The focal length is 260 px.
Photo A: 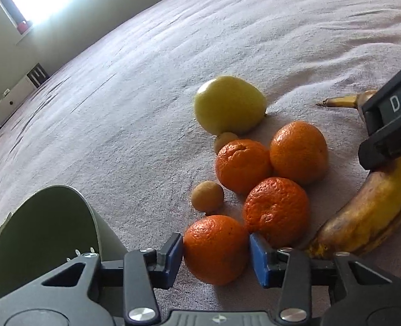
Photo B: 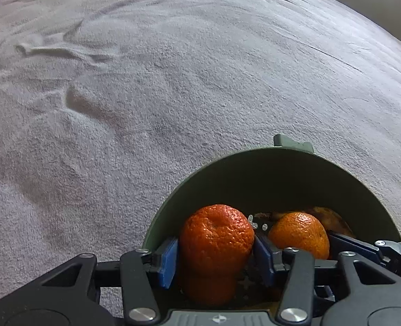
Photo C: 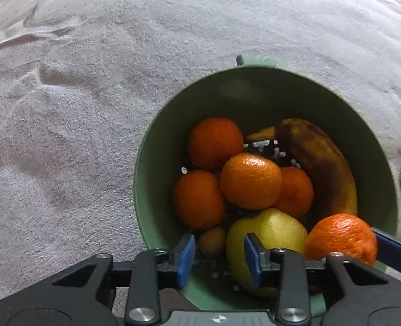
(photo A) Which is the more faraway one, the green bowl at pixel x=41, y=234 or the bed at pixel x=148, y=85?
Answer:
The bed is farther.
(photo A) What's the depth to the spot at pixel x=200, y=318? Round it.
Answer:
Around 2 inches.
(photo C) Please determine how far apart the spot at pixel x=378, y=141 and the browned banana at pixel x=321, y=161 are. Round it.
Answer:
Somewhere around 2 inches.
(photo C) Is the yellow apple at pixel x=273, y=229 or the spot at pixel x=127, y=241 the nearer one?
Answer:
The yellow apple at pixel x=273, y=229 is in front.
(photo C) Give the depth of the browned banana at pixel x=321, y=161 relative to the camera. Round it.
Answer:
8 inches.
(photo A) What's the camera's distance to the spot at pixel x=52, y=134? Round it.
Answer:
I'd say 22 inches.
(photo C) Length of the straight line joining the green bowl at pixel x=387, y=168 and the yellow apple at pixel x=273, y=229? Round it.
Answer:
Around 4 inches, point to point.
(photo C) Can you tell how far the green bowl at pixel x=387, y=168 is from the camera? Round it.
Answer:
Roughly 7 inches from the viewpoint.
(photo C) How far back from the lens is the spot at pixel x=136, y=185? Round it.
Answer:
Depth: 6 inches.
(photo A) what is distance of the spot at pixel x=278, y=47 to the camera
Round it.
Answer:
Roughly 13 inches.
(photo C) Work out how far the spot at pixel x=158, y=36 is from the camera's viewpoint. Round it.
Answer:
I'd say 12 inches.
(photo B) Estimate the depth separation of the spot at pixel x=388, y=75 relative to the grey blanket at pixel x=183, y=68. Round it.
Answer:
Estimated 8 inches.
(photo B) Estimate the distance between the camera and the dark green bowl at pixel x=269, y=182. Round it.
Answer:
It's 8 inches away.
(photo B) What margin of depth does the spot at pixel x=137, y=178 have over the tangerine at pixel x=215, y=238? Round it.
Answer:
The spot at pixel x=137, y=178 is 4 inches farther back.
